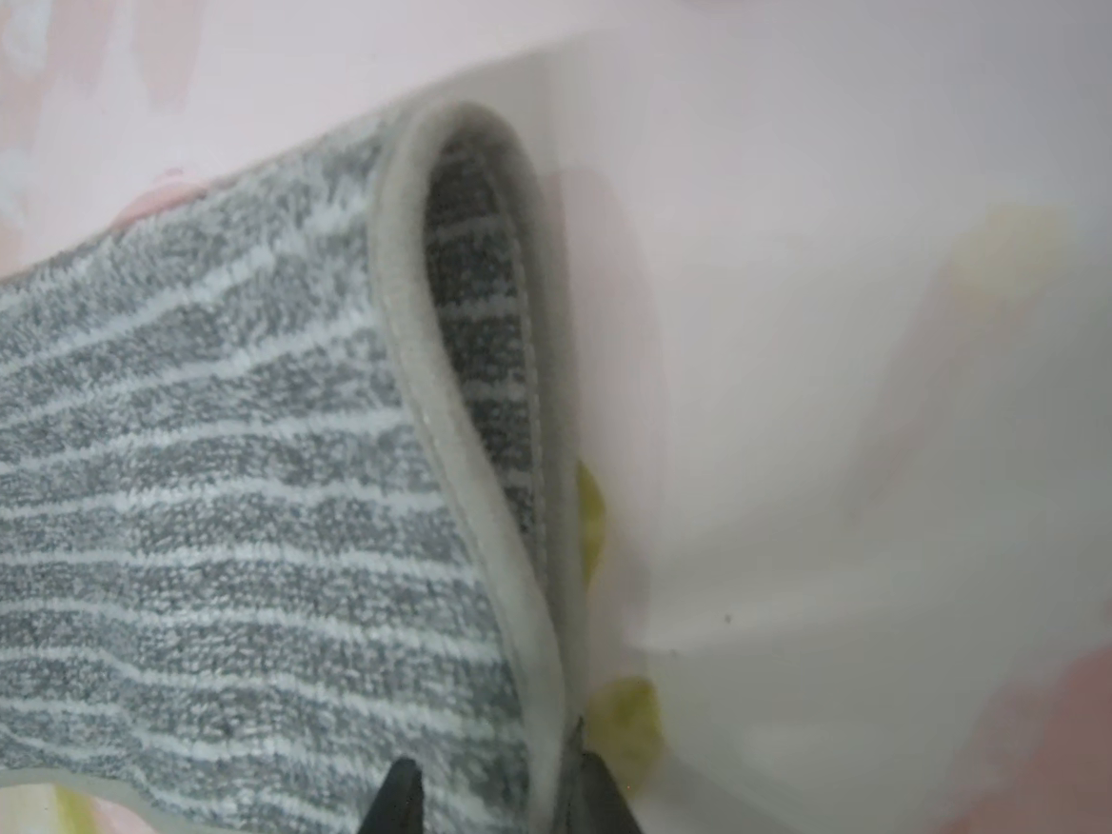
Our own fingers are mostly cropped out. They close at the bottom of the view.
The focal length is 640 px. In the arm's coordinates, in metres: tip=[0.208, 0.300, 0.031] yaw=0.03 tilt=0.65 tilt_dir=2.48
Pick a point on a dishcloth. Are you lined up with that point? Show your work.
Dishcloth: at (177, 513)
Spot straight below the gripper: (502, 786)
Gap right in the picture ≈ -0.074 m
Gap up in the picture ≈ 0.033 m
Picture right, in the arm's axes = (cos(yaw), sin(yaw)) = (cos(0.03), sin(0.03)) = (1.000, 0.030)
Picture up, in the arm's axes = (-sin(yaw), cos(yaw)) = (-0.030, 1.000)
Move = gap right × picture right + gap up × picture up = -0.074 × (1.000, 0.030) + 0.033 × (-0.030, 1.000) = (-0.075, 0.031) m
Goal = tip + move = (0.208, 0.300) + (-0.075, 0.031) = (0.133, 0.331) m
Length of the move = √((-0.075)² + 0.031²) = 0.081 m
Lined up (within 0.02 m)? 0.081 ≥ 0.02, so no
